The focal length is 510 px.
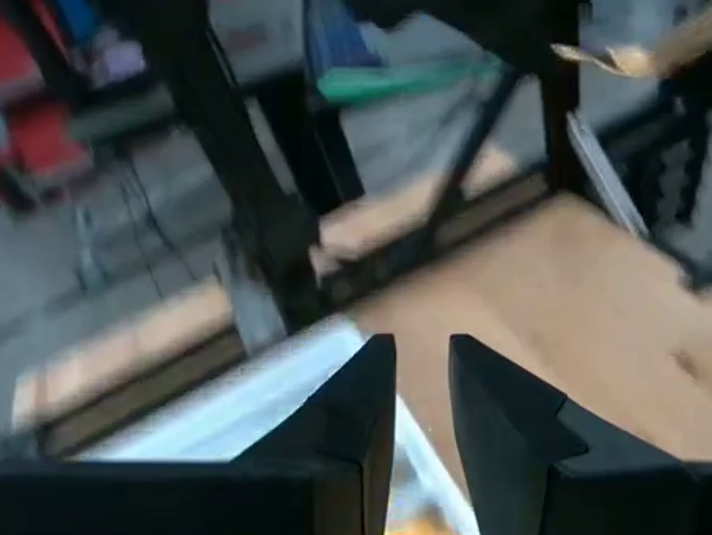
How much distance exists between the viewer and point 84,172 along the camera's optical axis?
7.329 feet

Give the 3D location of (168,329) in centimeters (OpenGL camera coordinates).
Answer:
(-24.0, -8.0, -66.8)

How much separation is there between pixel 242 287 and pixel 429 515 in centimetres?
36.4

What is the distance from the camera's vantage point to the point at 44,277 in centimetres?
254.6

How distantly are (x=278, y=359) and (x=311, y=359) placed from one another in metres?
0.034

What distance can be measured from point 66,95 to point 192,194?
5.791 ft

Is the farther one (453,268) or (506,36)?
(453,268)

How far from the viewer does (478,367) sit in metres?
0.085

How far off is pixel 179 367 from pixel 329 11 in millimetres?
888

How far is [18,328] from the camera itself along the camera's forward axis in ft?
7.606

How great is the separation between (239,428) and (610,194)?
0.479 meters

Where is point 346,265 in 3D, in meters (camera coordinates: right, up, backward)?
(-0.011, 0.003, -0.633)

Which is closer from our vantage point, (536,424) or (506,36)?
(536,424)

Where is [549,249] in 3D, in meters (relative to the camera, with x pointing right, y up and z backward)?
(0.224, 0.021, -0.579)

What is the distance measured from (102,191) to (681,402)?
3.159m

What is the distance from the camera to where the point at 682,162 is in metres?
0.680

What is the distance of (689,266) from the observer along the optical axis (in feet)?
1.645

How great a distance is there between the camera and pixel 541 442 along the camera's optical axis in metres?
0.061

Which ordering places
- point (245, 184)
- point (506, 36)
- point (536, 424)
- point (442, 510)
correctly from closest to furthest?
point (536, 424), point (506, 36), point (442, 510), point (245, 184)

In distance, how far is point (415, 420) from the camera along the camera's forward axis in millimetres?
477

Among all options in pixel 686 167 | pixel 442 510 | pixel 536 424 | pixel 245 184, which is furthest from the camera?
pixel 686 167

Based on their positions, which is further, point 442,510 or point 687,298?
point 687,298

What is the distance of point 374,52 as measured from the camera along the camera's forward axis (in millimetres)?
921
